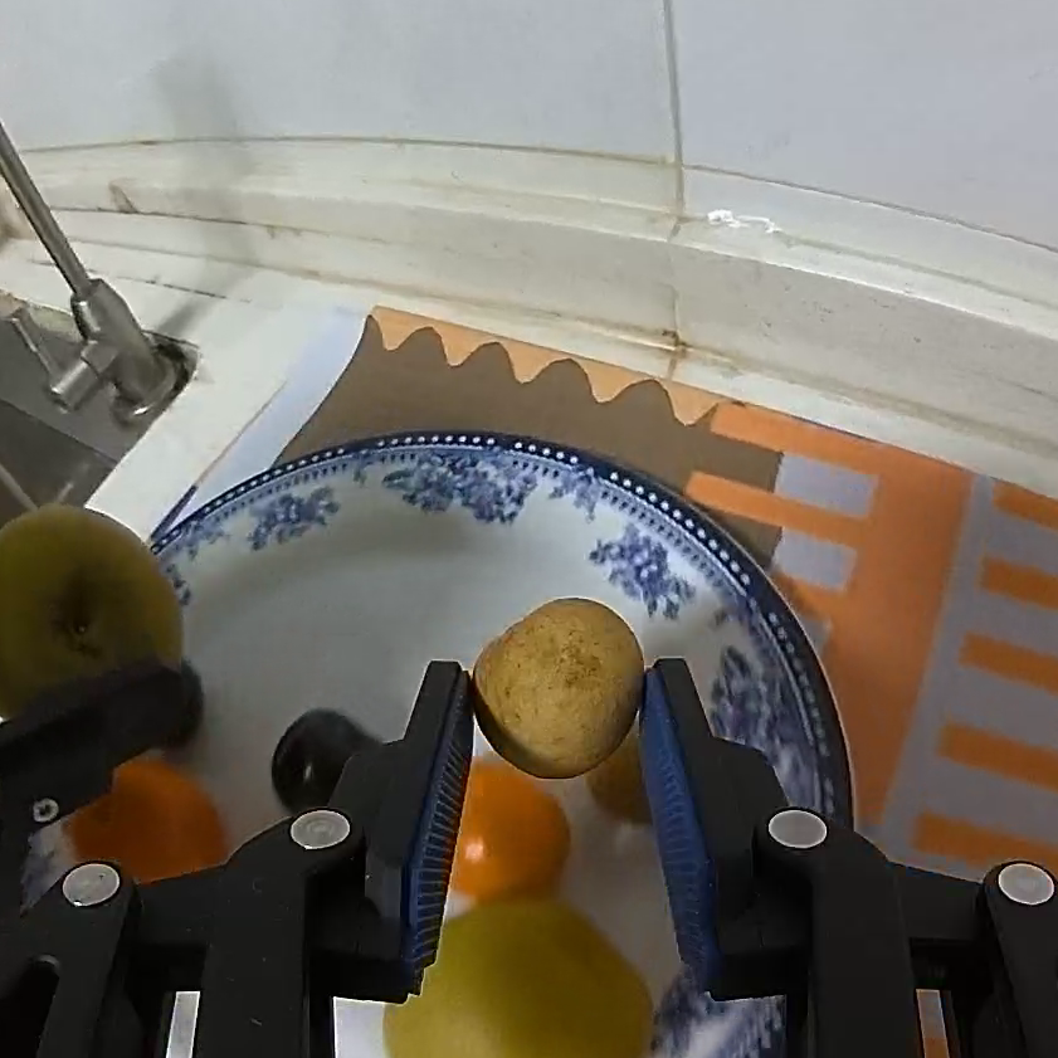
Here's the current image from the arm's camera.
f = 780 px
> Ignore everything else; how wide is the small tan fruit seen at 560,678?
2.8 cm
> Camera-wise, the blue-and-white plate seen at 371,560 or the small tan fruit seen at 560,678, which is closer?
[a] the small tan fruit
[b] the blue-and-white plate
a
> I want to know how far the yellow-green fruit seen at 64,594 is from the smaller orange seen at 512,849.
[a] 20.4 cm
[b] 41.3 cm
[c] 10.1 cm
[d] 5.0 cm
c
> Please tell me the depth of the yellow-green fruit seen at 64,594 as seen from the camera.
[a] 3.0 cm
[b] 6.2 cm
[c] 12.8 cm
c
